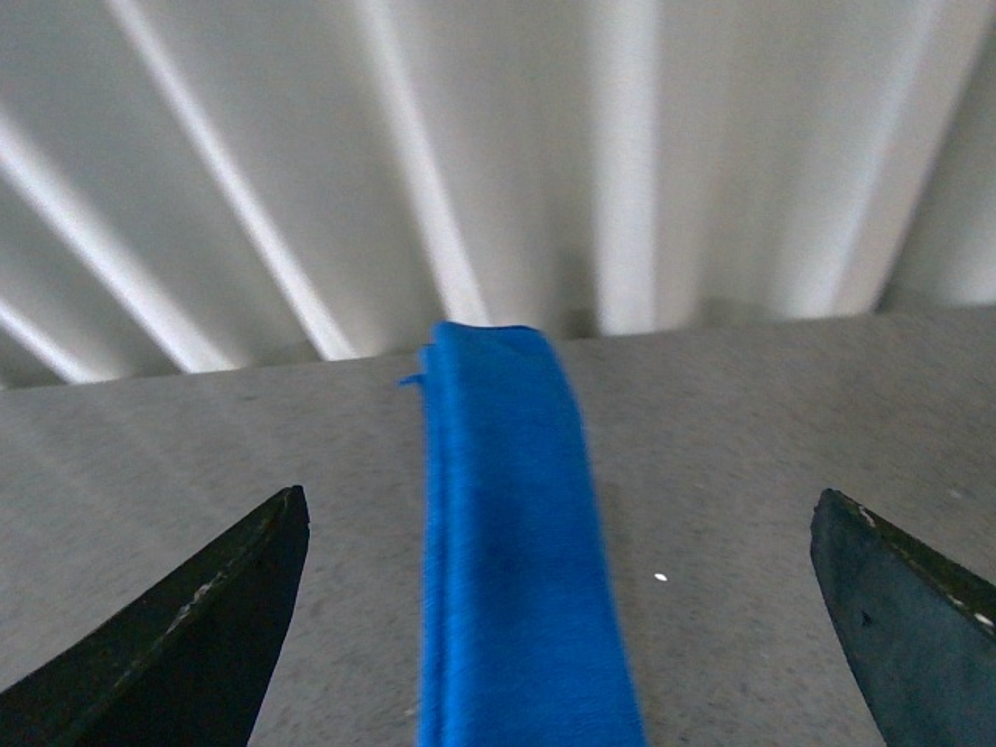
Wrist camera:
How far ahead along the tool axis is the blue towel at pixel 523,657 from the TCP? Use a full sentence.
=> Along the tool axis, the blue towel at pixel 523,657 sits beyond the tool tip by 4 in.
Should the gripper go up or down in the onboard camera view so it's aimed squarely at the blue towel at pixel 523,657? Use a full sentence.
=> From the wrist cam's viewpoint, getting the tool on the blue towel at pixel 523,657 means going down.
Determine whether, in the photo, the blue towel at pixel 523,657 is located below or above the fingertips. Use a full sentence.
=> The blue towel at pixel 523,657 appears below the fingertips in the photo.
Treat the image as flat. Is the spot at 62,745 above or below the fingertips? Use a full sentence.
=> In the image, the spot at 62,745 is below the fingertips.
